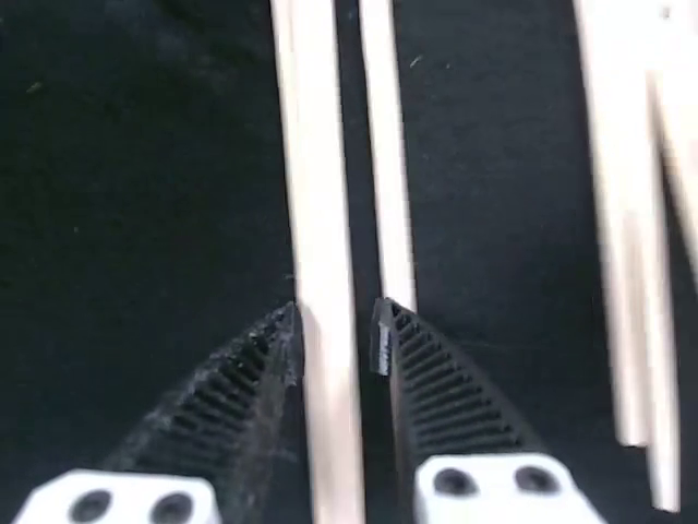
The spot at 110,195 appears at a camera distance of 5 in.
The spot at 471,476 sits 3 in from the camera.
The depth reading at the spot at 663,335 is 6 in.
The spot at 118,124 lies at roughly 5 in from the camera.
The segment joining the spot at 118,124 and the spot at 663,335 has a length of 6 in.
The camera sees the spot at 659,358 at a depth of 6 in.
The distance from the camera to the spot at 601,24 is 5 in.
